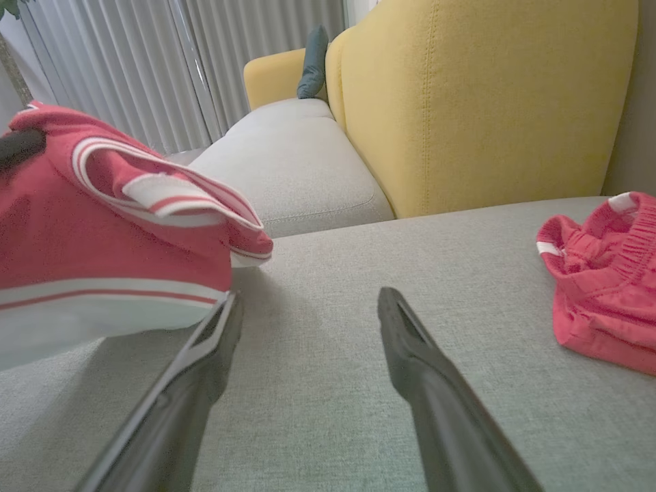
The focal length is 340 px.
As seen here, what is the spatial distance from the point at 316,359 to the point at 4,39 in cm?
411.1

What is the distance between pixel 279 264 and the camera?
1.151 feet

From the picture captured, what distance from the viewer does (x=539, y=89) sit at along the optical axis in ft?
1.552

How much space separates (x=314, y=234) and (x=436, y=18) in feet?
1.039

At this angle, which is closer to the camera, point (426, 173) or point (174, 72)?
point (426, 173)

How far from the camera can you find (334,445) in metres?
0.172

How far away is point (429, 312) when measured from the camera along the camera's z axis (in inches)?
9.89

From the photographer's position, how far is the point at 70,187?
0.597 ft

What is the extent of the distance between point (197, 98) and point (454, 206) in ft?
11.806

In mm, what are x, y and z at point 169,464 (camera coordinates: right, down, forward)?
(-29, 40, 57)

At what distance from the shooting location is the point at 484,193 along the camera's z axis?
0.535 metres

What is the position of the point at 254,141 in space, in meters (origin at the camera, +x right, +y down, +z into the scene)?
(-0.237, -0.335, 1.096)

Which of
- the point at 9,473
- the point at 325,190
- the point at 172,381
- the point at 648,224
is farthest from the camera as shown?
the point at 325,190

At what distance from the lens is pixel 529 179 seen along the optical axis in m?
0.528

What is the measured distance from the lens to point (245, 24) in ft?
10.701

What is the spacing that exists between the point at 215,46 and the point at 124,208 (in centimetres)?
378.1

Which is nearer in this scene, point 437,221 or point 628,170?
point 437,221

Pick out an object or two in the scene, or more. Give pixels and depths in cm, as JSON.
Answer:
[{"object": "seat", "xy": [311, 383], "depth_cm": 20.7}, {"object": "jersey", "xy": [73, 233], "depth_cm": 18.7}]
